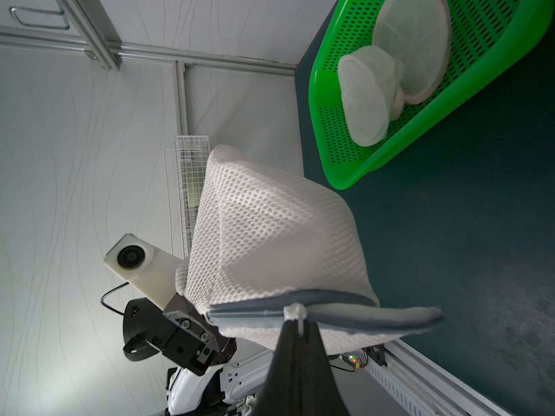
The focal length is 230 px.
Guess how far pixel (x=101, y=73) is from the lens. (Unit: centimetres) 73.1
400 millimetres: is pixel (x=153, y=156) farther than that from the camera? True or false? true
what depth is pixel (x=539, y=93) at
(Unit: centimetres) 21.8
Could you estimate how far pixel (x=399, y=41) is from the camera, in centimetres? 34.6
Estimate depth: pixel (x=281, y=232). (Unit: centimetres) 14.0
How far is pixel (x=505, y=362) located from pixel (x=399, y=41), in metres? 0.438
